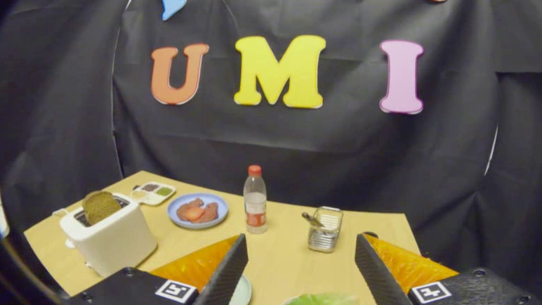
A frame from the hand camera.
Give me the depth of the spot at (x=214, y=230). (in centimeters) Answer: About 62.0 cm from the camera.
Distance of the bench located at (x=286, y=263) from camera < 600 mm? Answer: Yes
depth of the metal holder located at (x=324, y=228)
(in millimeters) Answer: Looks like 524 mm.
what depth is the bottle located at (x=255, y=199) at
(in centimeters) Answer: Maybe 57.9 cm.
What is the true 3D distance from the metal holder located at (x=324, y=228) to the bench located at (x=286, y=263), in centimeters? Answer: I get 13.9 cm.
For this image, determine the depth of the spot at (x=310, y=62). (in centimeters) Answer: Somewhere near 75.1 cm.
